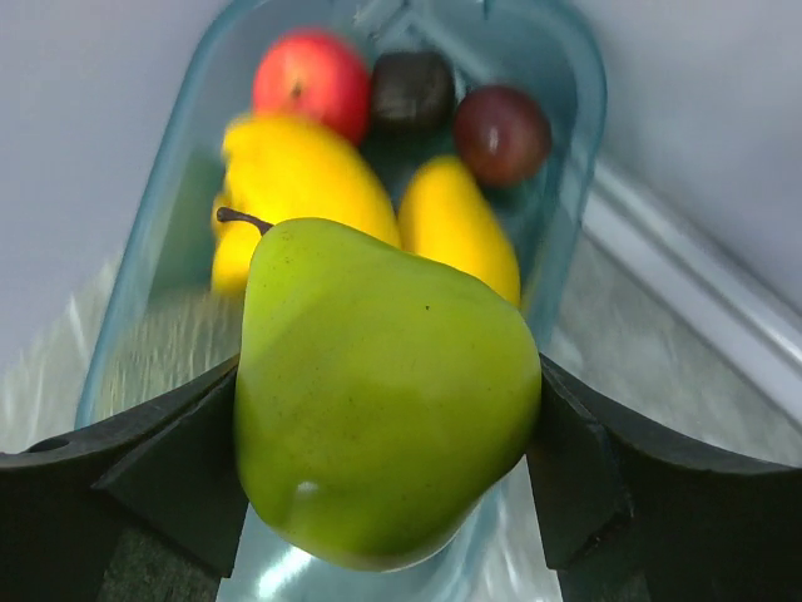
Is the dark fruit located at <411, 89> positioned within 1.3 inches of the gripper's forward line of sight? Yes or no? Yes
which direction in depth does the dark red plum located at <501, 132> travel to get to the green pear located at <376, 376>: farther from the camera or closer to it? Closer
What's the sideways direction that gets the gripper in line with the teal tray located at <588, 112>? Right
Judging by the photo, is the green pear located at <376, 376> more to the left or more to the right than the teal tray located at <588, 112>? Left
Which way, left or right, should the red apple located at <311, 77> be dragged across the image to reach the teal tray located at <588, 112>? Right
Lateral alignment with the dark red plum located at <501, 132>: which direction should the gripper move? Right
